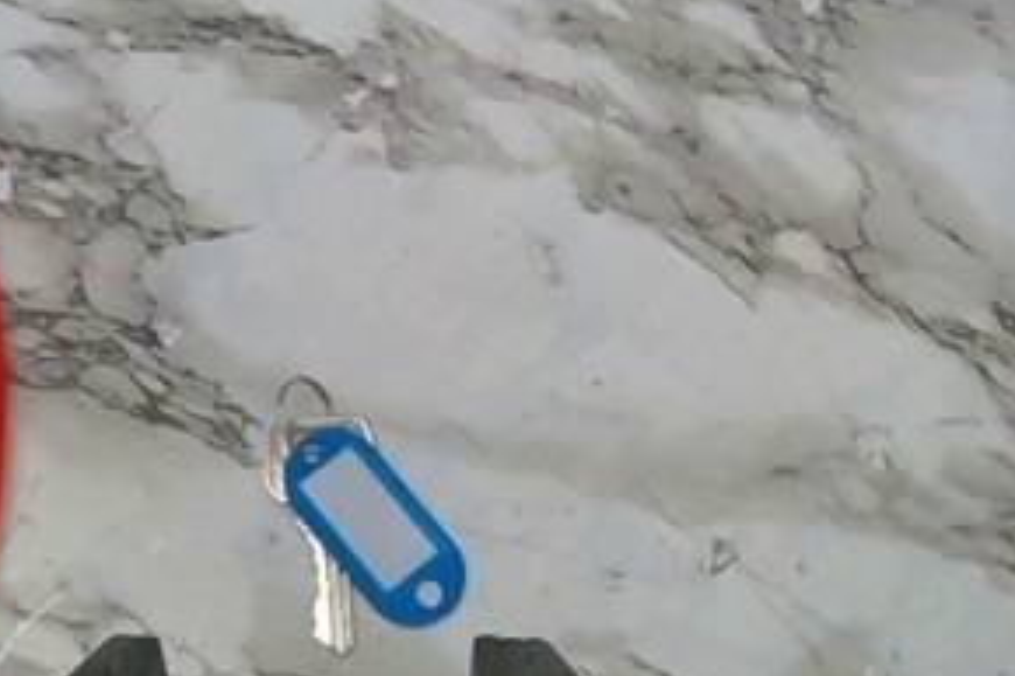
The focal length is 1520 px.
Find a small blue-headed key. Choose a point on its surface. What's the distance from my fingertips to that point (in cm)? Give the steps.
Where the fingertips would meet: pixel (322, 667), depth ≈ 14.9 cm
Small blue-headed key: pixel (355, 506), depth ≈ 32.9 cm
Ahead = object depth - fingertip depth = 32.9 - 14.9 = 18.0 cm
Right of the fingertips ≈ -0.1 cm
Down from the fingertips ≈ -1.3 cm
Straight-line distance = sqrt(ahead^2 + right^2 + down^2) = sqrt(18.0^2 + (-0.1)^2 + (-1.3)^2) = 18.0 cm
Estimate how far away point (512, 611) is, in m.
0.32
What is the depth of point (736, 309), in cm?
35.0
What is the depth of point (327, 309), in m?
0.35
